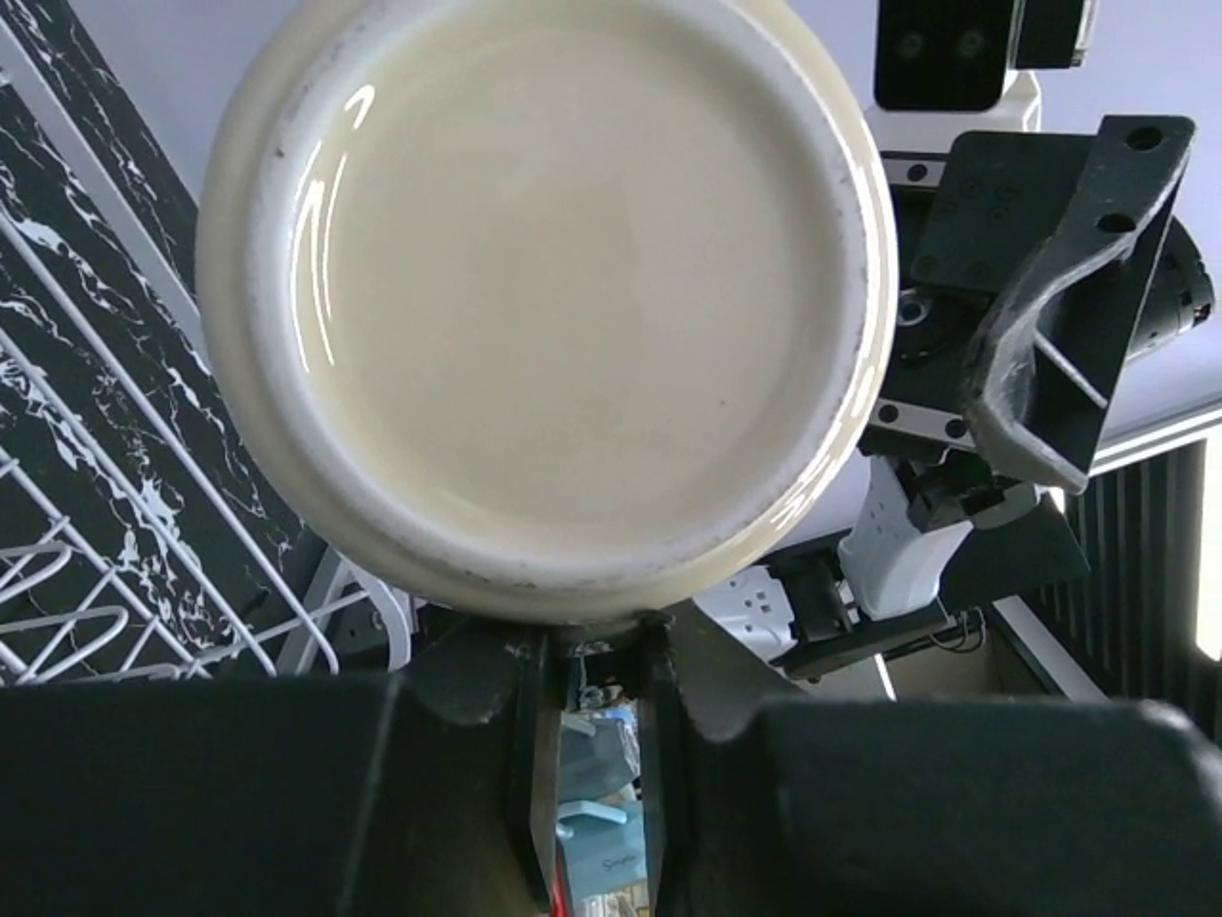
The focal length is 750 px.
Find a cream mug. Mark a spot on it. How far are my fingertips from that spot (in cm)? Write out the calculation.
Where the fingertips would meet: pixel (604, 562), depth: about 14.9 cm
Cream mug: pixel (548, 258), depth: about 8.8 cm
Forward = object depth - fingertip depth = 8.8 - 14.9 = -6.1 cm
Right of the fingertips: about -0.6 cm
Down from the fingertips: about -4.4 cm
Distance = sqrt(forward^2 + right^2 + down^2) = sqrt((-6.1)^2 + (-0.6)^2 + (-4.4)^2) = 7.5 cm
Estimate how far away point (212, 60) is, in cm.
57.2
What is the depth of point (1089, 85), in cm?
63.1
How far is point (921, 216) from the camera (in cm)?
24.3
